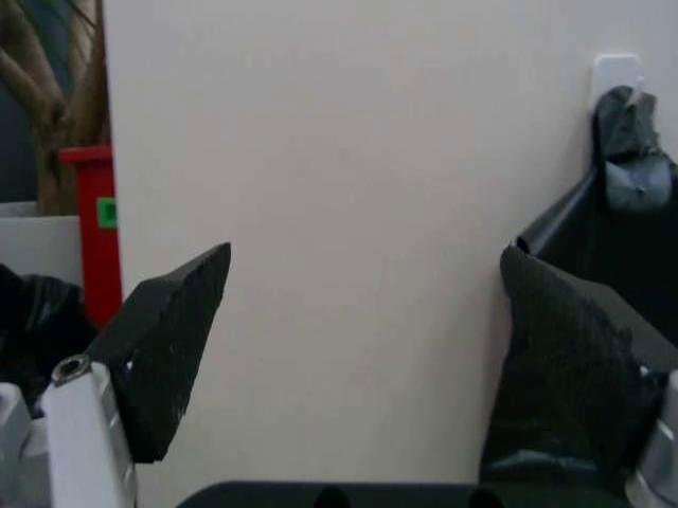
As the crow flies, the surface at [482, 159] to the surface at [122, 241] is 457 mm.
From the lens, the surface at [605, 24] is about 390 mm away.
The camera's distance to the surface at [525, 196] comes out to 414 mm.
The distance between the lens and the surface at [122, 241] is 435 mm.
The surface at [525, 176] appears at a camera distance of 411 mm.
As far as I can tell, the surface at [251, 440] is 461 mm from the camera.
